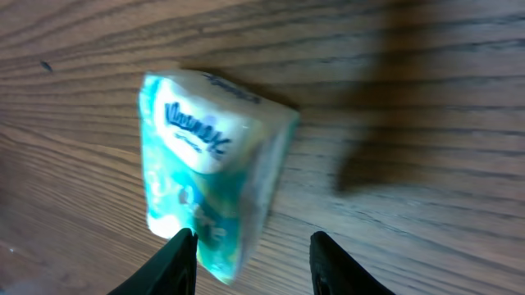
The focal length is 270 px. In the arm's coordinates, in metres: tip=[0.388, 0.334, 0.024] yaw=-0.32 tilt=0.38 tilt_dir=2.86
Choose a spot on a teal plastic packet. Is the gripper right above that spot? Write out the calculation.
Teal plastic packet: at (217, 130)
Where the gripper would land: (284, 199)
Gap right in the picture ≈ -0.014 m
Gap up in the picture ≈ 0.042 m
Picture right, in the arm's axes = (cos(yaw), sin(yaw)) = (cos(-0.32), sin(-0.32)) = (0.949, -0.315)
Picture up, in the arm's axes = (-sin(yaw), cos(yaw)) = (0.315, 0.949)
Move = gap right × picture right + gap up × picture up = -0.014 × (0.949, -0.315) + 0.042 × (0.315, 0.949) = (0.000, 0.044) m
Goal = tip + move = (0.388, 0.334) + (0.000, 0.044) = (0.388, 0.378) m
Distance to move = √(0.000² + 0.044²) = 0.044 m
Lined up (within 0.02 m)? 0.044 ≥ 0.02, so no
